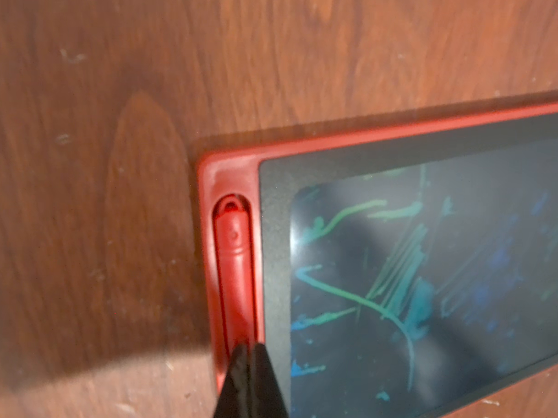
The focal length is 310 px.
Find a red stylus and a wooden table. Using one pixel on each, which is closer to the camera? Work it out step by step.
Red stylus: pixel (233, 266), depth ≈ 8.1 cm
Wooden table: pixel (9, 85), depth ≈ 5.9 cm
Compare the depths: 5.9 < 8.1
Closer to the camera: wooden table
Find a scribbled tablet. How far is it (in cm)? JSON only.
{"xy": [437, 266], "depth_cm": 11.0}
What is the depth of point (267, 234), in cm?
8.3
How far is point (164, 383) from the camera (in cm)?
9.7
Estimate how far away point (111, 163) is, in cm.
6.9
